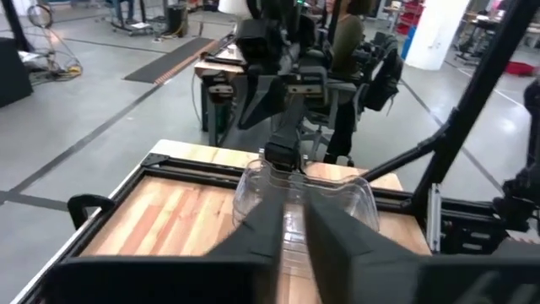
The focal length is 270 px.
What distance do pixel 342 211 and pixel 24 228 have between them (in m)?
2.174

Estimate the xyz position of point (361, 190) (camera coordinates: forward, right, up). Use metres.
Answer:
(0.644, 0.212, -0.085)

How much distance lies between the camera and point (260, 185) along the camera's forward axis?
0.720 meters

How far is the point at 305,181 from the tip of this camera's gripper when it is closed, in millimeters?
604

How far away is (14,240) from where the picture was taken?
5.037ft

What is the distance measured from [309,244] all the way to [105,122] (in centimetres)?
314.5

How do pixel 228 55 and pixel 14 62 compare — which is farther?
pixel 14 62

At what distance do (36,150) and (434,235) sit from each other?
111.44 inches

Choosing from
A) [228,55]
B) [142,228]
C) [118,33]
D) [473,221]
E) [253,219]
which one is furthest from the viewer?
[118,33]

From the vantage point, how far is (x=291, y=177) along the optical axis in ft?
2.329

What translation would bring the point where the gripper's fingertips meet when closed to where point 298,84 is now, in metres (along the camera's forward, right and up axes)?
(0.282, 0.028, 0.120)

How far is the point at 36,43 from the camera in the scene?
3893mm

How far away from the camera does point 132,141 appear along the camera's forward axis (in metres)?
2.479

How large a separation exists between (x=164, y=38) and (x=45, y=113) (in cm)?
319.8

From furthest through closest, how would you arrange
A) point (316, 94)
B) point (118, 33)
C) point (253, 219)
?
1. point (118, 33)
2. point (316, 94)
3. point (253, 219)

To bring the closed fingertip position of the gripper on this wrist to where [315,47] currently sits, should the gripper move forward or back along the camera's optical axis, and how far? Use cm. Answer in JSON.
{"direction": "forward", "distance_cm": 28.5}

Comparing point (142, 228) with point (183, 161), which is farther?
point (183, 161)

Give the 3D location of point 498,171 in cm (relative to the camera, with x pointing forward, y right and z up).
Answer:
(262.9, 220.7, -16.4)

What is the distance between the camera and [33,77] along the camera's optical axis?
11.088 ft

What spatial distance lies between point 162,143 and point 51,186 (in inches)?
63.67

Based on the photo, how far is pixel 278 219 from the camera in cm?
7.6

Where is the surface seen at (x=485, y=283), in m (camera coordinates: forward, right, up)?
(0.035, 0.028, -0.017)

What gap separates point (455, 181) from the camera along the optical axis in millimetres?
2417

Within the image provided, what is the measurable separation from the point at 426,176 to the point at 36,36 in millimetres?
5320

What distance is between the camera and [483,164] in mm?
2711

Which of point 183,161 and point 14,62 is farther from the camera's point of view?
point 14,62

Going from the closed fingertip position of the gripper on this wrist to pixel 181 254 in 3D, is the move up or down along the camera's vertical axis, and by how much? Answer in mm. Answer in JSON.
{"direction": "down", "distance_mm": 186}
